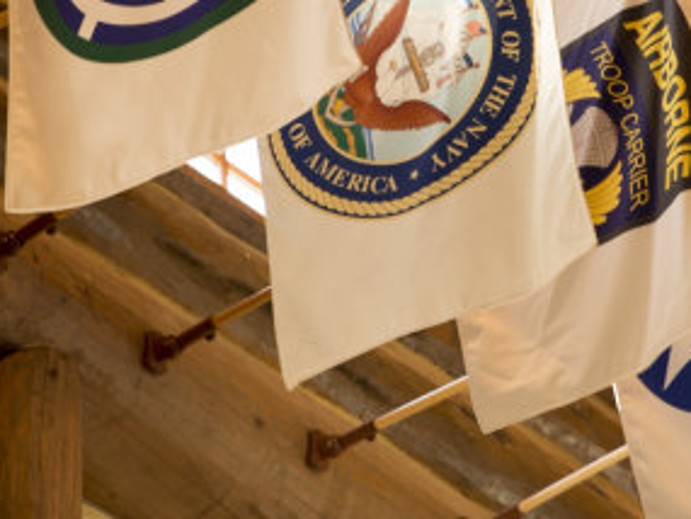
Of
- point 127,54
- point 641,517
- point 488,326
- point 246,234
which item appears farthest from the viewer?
point 641,517

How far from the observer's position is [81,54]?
4357mm

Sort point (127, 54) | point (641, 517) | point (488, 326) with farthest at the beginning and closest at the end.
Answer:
point (641, 517) → point (488, 326) → point (127, 54)

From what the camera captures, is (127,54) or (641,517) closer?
(127,54)

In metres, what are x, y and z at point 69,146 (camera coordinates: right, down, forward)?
(-0.48, -0.20, 4.31)

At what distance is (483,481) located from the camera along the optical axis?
6933mm

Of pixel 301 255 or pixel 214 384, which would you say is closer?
pixel 301 255

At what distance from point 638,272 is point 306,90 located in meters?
1.21

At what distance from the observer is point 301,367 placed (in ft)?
15.7

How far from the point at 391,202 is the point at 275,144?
1.15 feet

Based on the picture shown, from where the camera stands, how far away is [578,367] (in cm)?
505

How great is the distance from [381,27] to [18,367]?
105cm

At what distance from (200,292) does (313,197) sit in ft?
3.79

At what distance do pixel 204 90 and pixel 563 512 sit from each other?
3345 mm

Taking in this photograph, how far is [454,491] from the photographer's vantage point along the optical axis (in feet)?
22.1

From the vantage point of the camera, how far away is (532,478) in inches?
283

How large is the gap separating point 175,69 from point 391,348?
103 inches

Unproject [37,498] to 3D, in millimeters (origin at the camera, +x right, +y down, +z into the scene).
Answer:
(-629, 487, 5118)

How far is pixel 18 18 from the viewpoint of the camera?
174 inches

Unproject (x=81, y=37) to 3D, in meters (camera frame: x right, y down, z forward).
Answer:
(-0.47, -0.39, 4.37)

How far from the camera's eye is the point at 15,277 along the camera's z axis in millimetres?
5377

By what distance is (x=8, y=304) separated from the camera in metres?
5.34
